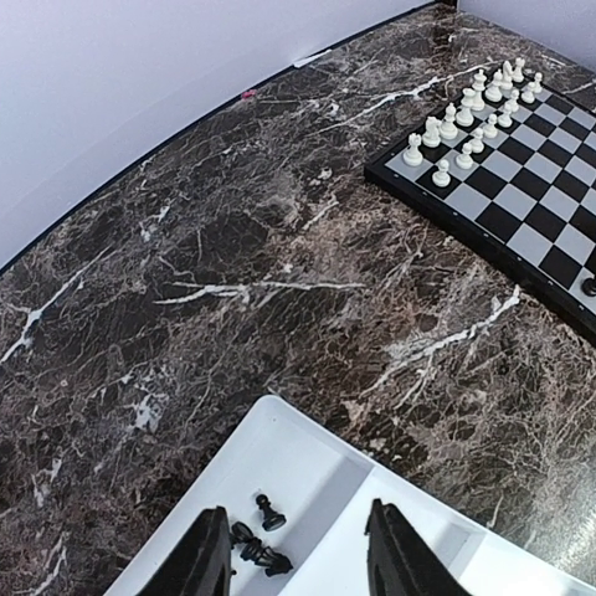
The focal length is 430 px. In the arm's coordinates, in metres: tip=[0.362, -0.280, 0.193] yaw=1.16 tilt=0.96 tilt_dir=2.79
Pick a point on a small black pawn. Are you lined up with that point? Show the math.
Small black pawn: pixel (272, 520)
Where the gripper would land if it went straight down: (326, 527)
Gap right in the picture ≈ -0.032 m
Gap up in the picture ≈ 0.004 m
Picture right, in the arm's axes = (cos(yaw), sin(yaw)) = (cos(1.16), sin(1.16)) = (0.399, 0.917)
Picture up, in the arm's axes = (-sin(yaw), cos(yaw)) = (-0.917, 0.399)
Move = gap right × picture right + gap up × picture up = -0.032 × (0.399, 0.917) + 0.004 × (-0.917, 0.399) = (-0.016, -0.028) m
Target = tip + move = (0.362, -0.280) + (-0.016, -0.028) = (0.346, -0.308) m
Distance to move = √((-0.016)² + (-0.028)²) = 0.032 m
Lined up (within 0.02 m)? 0.032 ≥ 0.02, so no
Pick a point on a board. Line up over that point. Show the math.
Board: pixel (554, 186)
Where the gripper would land if it went straight down: (326, 527)
Gap right in the picture ≈ 0.228 m
Gap up in the picture ≈ 0.254 m
Picture right, in the arm's axes = (cos(yaw), sin(yaw)) = (cos(1.16), sin(1.16)) = (0.399, 0.917)
Picture up, in the arm's axes = (-sin(yaw), cos(yaw)) = (-0.917, 0.399)
Move = gap right × picture right + gap up × picture up = 0.228 × (0.399, 0.917) + 0.254 × (-0.917, 0.399) = (-0.142, 0.310) m
Target = tip + move = (0.362, -0.280) + (-0.142, 0.310) = (0.220, 0.030) m
Distance to move = √((-0.142)² + 0.310²) = 0.341 m
Already lined up (within 0.02 m)? 0.341 ≥ 0.02, so no
